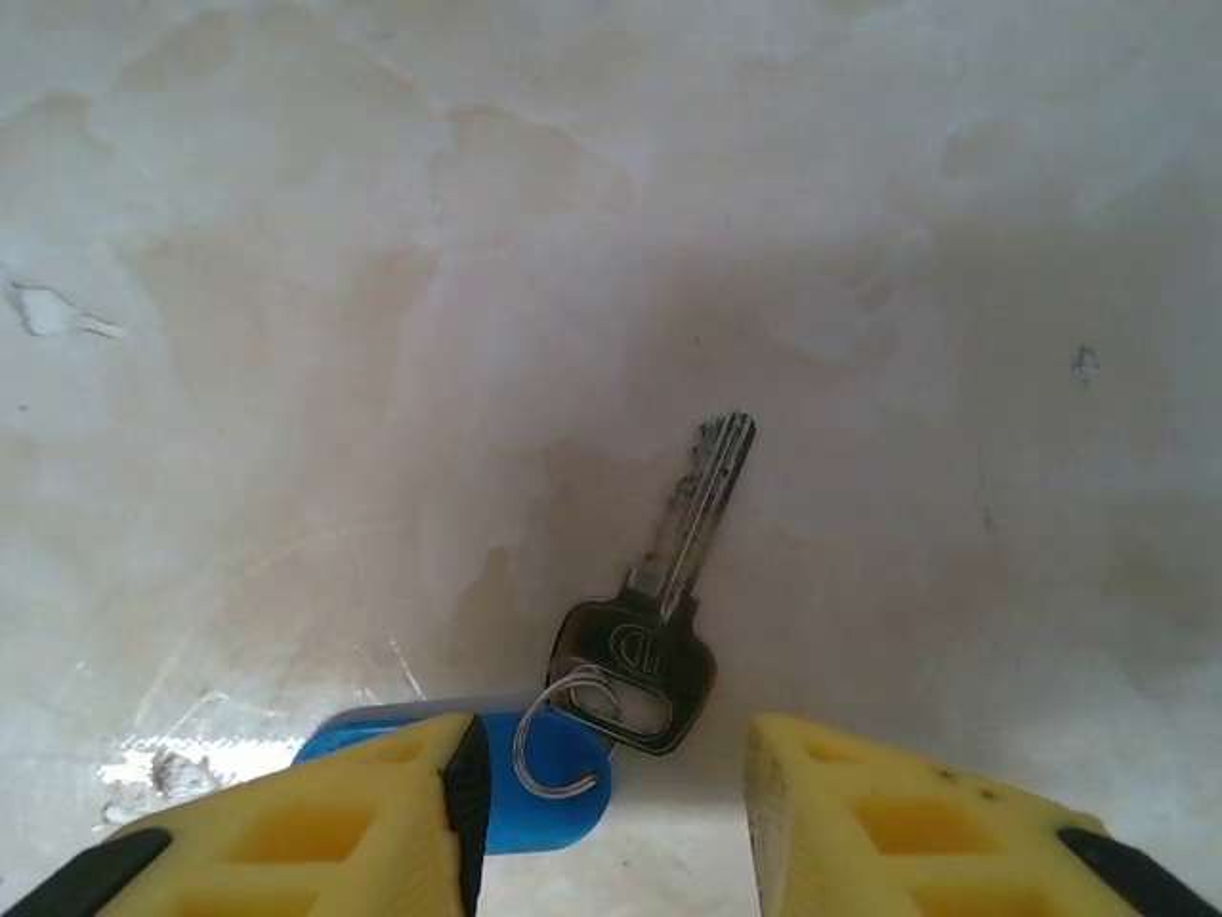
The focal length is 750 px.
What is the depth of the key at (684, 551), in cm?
11.2
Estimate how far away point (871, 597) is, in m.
0.112
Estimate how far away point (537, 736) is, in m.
0.111
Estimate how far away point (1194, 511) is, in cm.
11.2
